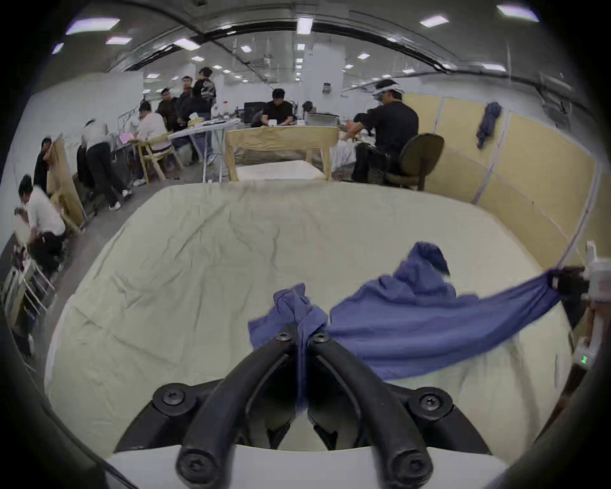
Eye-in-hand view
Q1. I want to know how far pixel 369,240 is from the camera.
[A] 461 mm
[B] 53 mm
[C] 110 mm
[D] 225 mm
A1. [A]

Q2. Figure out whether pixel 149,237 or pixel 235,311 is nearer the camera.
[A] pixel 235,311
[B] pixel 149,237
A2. [A]

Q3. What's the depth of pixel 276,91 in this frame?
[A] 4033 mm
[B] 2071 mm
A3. [B]

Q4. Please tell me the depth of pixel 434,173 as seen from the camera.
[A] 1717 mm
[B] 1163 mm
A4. [A]

